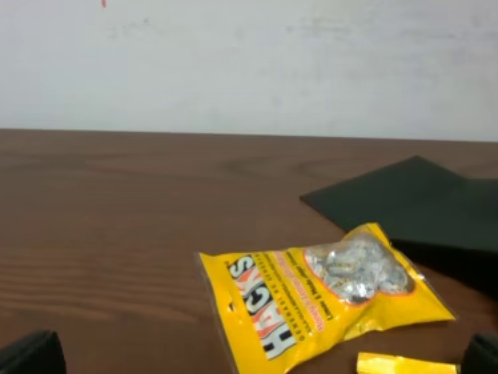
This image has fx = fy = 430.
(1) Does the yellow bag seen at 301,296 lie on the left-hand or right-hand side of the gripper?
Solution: Right
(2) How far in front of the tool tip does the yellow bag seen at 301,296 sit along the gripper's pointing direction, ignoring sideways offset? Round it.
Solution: 0.17 m
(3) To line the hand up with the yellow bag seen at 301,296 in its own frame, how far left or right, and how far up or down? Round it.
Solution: Right: 0.03 m, down: 0.12 m
